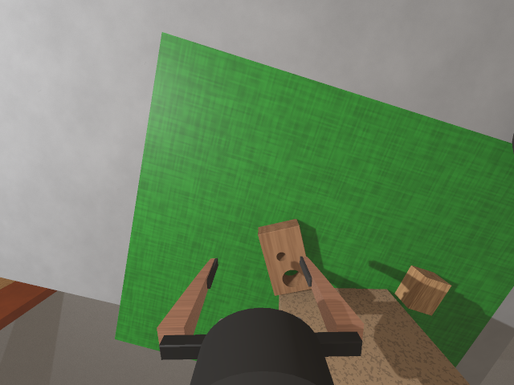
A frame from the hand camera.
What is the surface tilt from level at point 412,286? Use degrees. ~90 deg
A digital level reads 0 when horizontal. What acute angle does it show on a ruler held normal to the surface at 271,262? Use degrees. ~90 deg
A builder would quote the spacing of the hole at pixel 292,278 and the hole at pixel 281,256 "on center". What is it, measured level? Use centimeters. ~3 centimeters
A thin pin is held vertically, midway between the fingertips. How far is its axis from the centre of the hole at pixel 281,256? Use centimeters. ~5 centimeters
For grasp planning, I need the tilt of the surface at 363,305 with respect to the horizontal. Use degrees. ~90 deg
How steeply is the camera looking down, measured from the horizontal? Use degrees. ~77 deg
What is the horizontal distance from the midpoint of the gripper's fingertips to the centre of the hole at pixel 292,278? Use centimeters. ~8 centimeters
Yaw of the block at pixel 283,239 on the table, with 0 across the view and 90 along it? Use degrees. ~76 deg
